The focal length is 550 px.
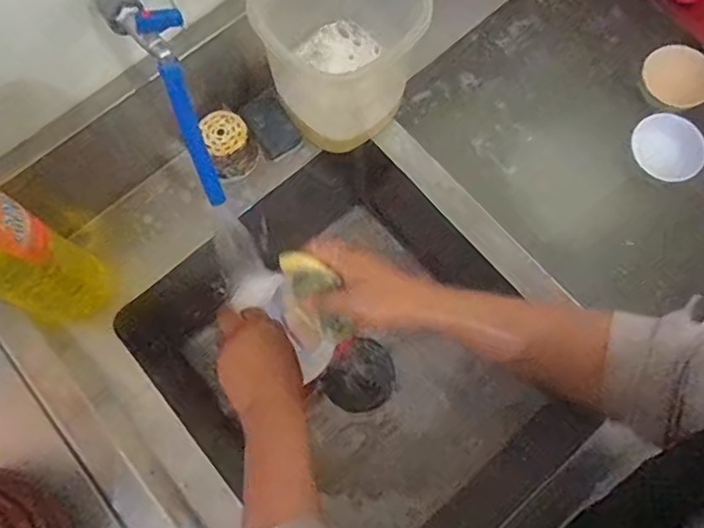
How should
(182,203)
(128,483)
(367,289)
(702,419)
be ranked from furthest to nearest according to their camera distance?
1. (182,203)
2. (128,483)
3. (367,289)
4. (702,419)

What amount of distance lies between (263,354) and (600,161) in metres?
0.51

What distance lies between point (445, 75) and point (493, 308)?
0.39 m

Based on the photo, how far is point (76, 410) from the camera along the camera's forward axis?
0.60 m

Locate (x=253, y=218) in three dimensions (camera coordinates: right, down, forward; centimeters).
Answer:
(-11.9, -5.5, 64.8)

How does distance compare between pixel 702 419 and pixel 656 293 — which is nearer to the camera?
pixel 702 419

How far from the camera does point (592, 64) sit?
73.9cm

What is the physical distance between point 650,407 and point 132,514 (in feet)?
1.65

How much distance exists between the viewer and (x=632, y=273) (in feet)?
2.26

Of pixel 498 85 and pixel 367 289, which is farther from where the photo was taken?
pixel 498 85

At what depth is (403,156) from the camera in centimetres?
68.7

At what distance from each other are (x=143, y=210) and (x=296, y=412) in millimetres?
328

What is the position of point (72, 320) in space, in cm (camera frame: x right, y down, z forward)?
(-32.3, 6.4, 62.4)

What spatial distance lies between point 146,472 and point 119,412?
2.86 inches

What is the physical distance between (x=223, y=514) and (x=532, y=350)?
14.16 inches

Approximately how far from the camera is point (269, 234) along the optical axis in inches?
25.81

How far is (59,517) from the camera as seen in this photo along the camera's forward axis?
21.82 inches

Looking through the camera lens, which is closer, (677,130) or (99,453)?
(99,453)

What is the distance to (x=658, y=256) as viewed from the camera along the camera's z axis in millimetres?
689

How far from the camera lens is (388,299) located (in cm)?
51.1

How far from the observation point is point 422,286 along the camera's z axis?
50.9cm

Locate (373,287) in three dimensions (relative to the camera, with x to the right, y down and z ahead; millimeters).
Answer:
(20, 21, 511)

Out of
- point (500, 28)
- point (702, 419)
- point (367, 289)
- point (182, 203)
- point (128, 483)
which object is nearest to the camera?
point (702, 419)
